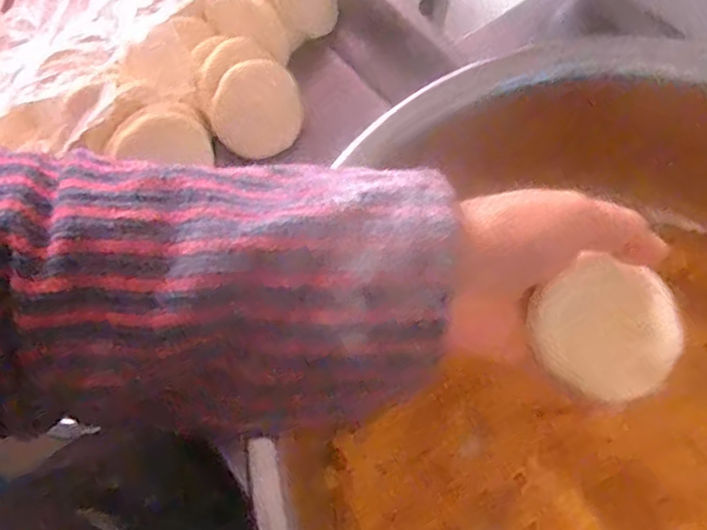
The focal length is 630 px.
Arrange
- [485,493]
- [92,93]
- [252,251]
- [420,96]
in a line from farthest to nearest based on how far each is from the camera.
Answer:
1. [92,93]
2. [485,493]
3. [420,96]
4. [252,251]

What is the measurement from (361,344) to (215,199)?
0.264ft

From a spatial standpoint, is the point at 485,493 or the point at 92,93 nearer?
the point at 485,493

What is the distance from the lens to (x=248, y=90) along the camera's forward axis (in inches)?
19.06

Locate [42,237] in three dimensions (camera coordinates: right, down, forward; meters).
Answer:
(-0.119, -0.011, 0.239)

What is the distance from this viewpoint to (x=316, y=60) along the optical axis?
53.1 cm

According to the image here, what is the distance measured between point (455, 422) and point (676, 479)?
5.38 inches

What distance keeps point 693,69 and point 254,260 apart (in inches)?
11.82

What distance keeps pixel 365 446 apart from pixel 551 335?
0.144 metres

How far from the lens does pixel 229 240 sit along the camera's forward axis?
0.236 m

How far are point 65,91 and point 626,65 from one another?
1.219 ft

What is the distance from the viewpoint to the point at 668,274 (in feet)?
1.494

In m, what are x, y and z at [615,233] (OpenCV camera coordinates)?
(0.110, -0.013, 0.263)

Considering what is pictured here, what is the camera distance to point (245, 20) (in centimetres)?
51.4

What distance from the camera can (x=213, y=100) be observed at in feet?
1.548

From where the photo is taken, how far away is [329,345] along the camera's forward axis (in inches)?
9.47

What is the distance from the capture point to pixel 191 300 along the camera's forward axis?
23.9cm

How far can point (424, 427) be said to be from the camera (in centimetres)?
40.5

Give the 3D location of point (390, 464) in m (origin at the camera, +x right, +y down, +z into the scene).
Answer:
(0.023, 0.123, 0.386)

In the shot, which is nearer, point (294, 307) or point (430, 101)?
point (294, 307)

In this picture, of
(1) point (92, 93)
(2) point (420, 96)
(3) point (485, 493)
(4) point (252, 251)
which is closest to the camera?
(4) point (252, 251)

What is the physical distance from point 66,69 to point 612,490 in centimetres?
46.0

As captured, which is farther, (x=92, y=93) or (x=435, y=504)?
(x=92, y=93)
